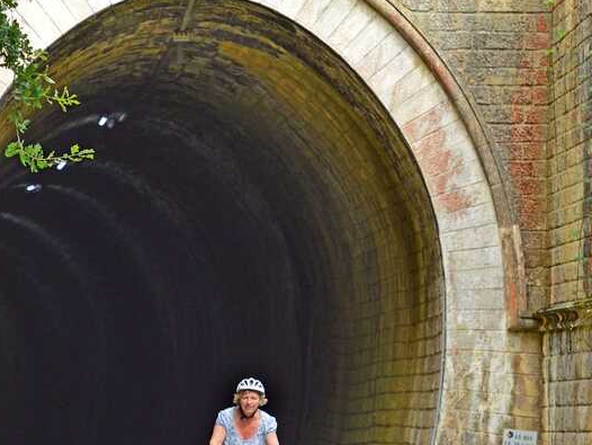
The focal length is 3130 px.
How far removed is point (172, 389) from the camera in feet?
161

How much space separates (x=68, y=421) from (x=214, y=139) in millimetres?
25420

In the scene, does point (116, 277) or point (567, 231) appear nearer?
point (567, 231)

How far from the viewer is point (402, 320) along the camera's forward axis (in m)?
31.1

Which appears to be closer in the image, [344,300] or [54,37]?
[54,37]

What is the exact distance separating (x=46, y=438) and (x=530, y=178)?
3903 cm

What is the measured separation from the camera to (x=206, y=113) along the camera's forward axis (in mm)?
36494

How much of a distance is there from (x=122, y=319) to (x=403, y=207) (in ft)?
79.9

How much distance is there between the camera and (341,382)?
3491 cm

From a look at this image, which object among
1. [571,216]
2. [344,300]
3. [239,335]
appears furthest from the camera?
[239,335]

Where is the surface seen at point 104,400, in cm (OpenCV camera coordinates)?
(-350, 325, 5705)

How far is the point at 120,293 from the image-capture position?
53.5m

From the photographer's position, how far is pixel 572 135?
89.7ft

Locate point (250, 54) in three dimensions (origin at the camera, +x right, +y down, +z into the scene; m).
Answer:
(-0.46, -1.68, 31.33)

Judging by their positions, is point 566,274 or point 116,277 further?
point 116,277

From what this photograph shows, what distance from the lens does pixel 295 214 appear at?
120ft

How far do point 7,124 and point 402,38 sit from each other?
4400 millimetres

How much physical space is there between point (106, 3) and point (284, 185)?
880 cm

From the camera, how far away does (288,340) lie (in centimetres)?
3903

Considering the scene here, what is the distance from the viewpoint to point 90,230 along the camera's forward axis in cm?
5250

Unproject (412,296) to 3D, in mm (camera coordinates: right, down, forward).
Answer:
(1135, 724, 30482)

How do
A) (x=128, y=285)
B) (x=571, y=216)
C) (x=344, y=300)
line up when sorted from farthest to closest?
(x=128, y=285) > (x=344, y=300) > (x=571, y=216)

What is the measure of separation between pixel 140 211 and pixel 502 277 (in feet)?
62.9
